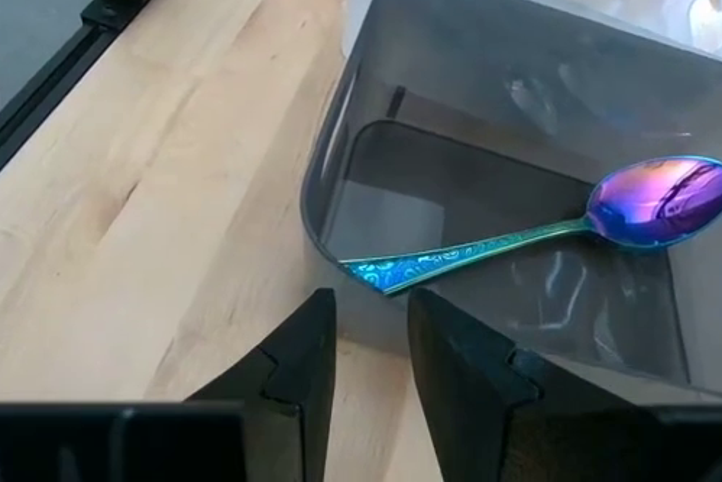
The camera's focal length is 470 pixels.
lateral correction for the iridescent spoon: Right
the iridescent spoon along-axis offset from fingertips: 10.7 centimeters
